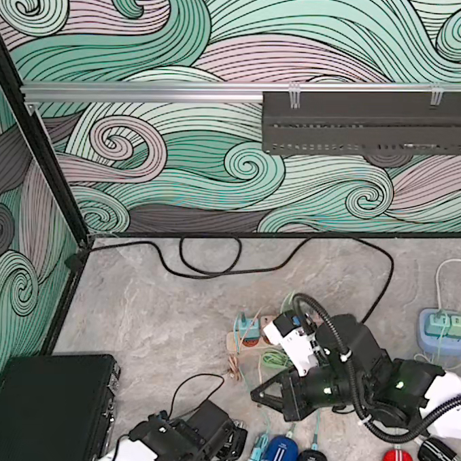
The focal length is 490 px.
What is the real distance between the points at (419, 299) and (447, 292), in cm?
6.5
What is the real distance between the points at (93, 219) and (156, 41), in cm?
50.6
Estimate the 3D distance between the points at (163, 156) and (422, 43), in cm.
59.0
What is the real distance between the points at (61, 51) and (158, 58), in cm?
18.1
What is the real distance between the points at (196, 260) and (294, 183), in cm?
29.9
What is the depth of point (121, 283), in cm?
114.5
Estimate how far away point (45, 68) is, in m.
0.95
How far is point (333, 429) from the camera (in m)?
0.92
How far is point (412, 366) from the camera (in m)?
0.61
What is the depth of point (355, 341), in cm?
59.1
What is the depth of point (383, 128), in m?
0.96
